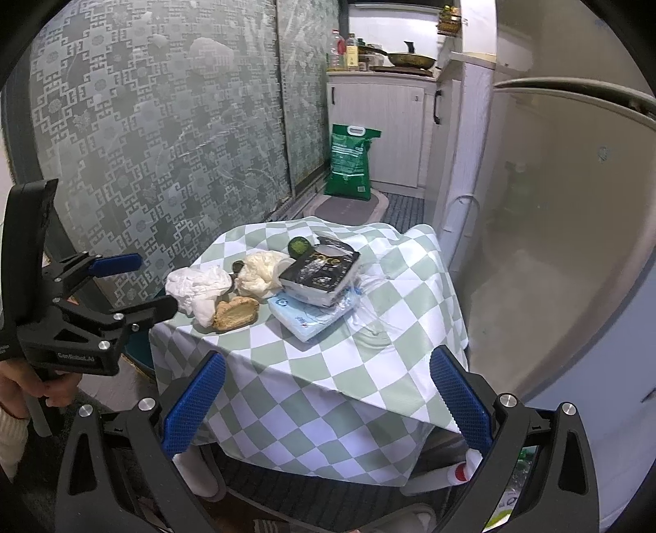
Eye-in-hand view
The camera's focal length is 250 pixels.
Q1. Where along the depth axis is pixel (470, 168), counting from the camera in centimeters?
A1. 43.3cm.

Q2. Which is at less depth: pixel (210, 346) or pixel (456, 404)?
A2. Pixel (456, 404).

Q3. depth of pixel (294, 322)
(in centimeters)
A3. 20.6cm.

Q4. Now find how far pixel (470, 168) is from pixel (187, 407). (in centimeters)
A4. 57.5cm.

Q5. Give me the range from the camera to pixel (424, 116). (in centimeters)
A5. 104.6cm.

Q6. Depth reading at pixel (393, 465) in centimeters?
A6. 17.5cm.

